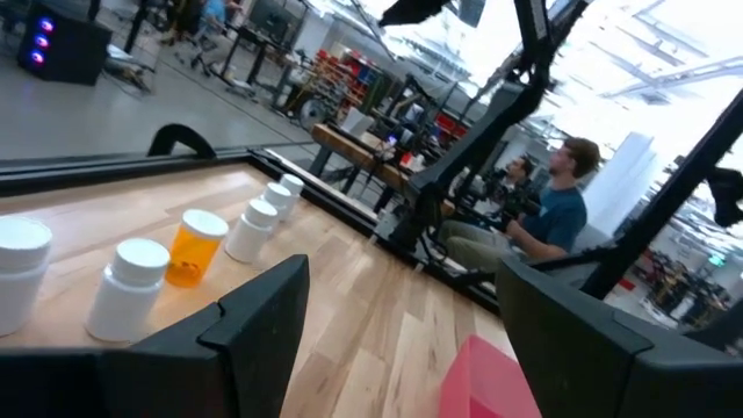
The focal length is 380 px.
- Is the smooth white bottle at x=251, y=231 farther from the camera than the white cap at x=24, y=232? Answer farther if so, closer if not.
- farther
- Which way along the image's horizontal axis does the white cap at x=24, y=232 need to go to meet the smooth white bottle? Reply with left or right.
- right
